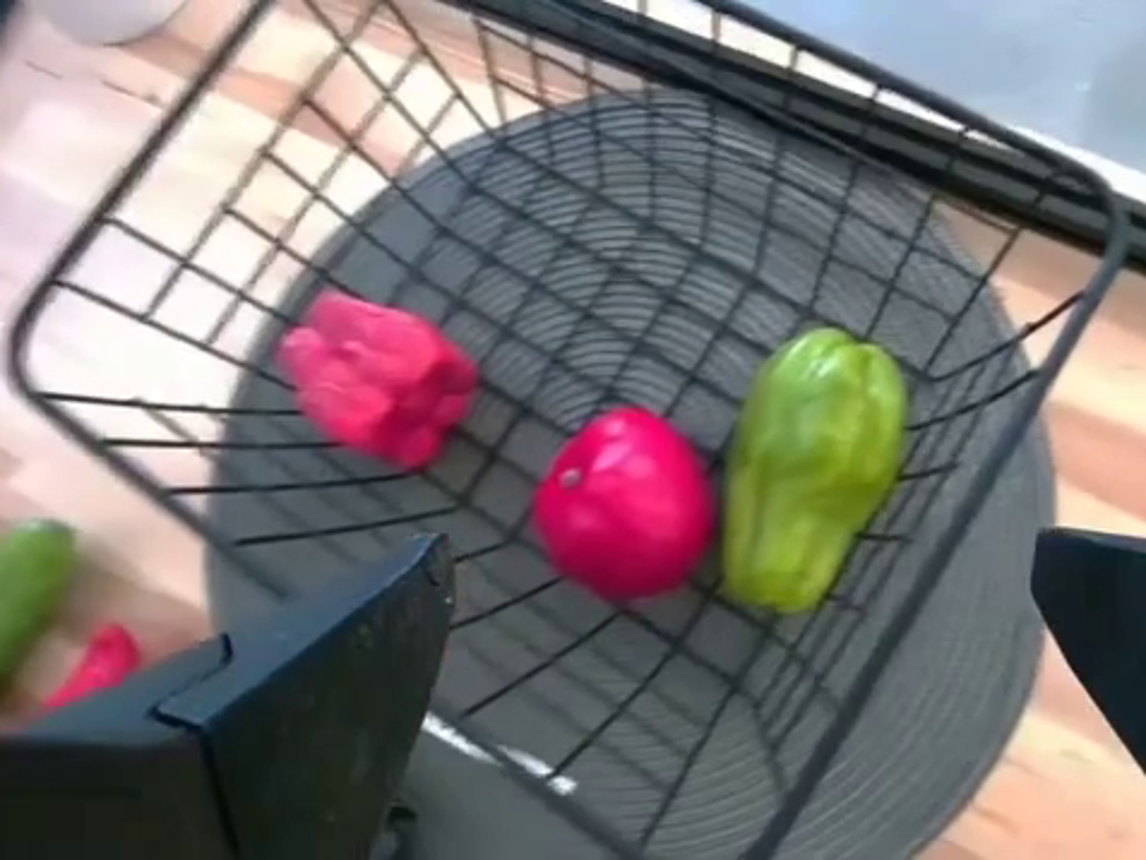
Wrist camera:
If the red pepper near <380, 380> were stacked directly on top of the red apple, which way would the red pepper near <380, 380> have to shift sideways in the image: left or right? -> right
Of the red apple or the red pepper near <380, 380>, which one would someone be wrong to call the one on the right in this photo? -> the red pepper
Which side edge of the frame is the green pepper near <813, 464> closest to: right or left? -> right
